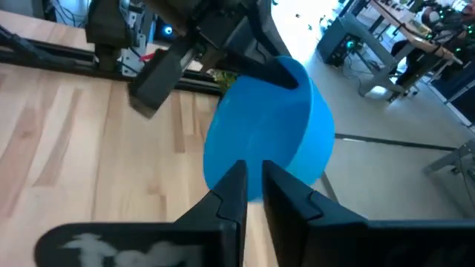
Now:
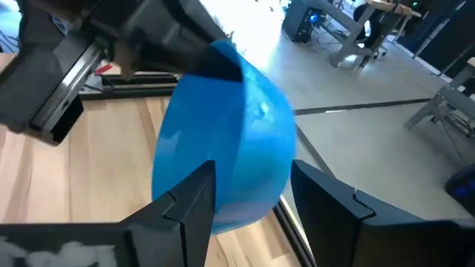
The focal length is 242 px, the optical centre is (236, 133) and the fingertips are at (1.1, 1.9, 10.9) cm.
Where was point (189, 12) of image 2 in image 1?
[265, 31]
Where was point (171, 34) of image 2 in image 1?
[251, 47]
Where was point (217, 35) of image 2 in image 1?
[283, 51]
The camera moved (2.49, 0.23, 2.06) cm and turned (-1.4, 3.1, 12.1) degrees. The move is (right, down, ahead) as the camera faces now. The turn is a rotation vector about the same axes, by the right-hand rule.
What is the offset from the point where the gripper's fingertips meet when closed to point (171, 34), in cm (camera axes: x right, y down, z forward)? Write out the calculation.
In image 1: (251, 47)
Lens distortion: small
With the camera's turn undone = (251, 47) rotated by (1.4, -3.1, -12.1) degrees = (219, 40)
Shift in x = 219 − 171 = 48 px
Pixels from centre = 219 − 236 = -17 px
Depth = (focal length × move right − pixels from centre × move ahead) ÷ shift = (242 × 2.49 − (-17) × 2.06) ÷ 48 = (602.58 − (-35.02)) ÷ 48 = 637.6 ÷ 48 = 13.3 cm
Right of the camera = (x − centre x) × depth ÷ focal length = (171 − 236) × 13.3 ÷ 242 = -3.6 cm
Down from the camera = (y − centre y) × depth ÷ focal length = (34 − 133) × 13.3 ÷ 242 = -5.4 cm
From the fingertips = (right, down, depth) − fingertips = (-3.6, -5.4, 13.3) − (1.1, 1.9, 10.9) = (-4.7, -7.3, 2.4) cm
Between the fingers? no
